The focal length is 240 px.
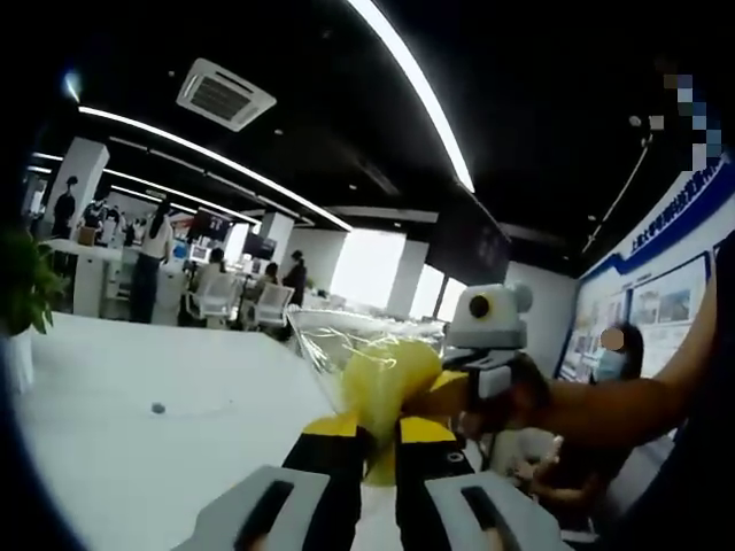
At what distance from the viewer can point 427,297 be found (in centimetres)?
329.2

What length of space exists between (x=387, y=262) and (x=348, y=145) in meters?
1.871

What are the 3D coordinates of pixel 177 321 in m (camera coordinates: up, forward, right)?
(-0.293, 2.019, -2.271)

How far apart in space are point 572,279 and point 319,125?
3.375 m

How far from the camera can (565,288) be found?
2.323 m

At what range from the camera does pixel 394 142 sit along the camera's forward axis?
206.2 centimetres

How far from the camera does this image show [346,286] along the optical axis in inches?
154.67

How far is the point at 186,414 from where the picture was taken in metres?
0.334

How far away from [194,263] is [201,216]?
2.048 ft

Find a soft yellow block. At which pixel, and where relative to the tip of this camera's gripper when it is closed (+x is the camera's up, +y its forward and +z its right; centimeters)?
(391, 385), offset (0.9, -1.8, 0.8)

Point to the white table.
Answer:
(139, 460)

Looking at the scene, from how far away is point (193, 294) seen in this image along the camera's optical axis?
205.6 cm

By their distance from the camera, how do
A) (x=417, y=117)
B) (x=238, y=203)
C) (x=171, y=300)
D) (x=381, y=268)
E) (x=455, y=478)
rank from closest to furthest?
(x=455, y=478), (x=417, y=117), (x=171, y=300), (x=381, y=268), (x=238, y=203)

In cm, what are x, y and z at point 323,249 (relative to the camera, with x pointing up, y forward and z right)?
(82.8, 423.0, -100.8)

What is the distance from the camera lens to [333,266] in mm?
4075

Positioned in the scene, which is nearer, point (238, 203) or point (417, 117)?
point (417, 117)

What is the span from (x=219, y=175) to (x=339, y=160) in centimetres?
269.9

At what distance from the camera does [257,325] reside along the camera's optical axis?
2453 millimetres

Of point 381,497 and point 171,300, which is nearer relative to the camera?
point 381,497
